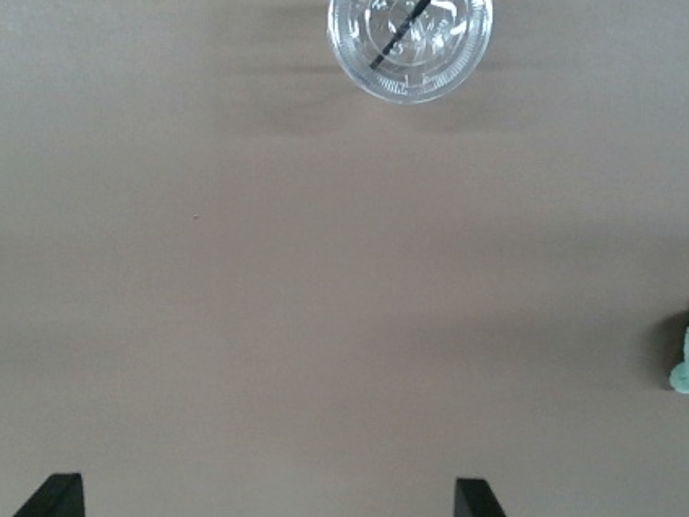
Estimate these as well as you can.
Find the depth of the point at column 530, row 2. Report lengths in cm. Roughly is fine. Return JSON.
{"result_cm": 51}
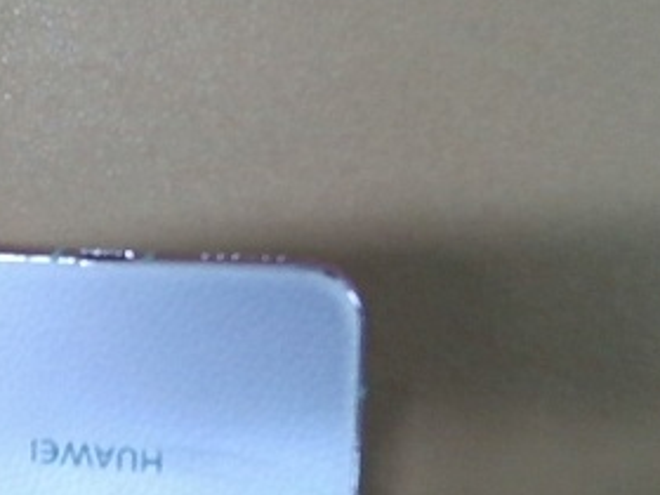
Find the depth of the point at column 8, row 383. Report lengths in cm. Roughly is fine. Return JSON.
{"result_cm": 13}
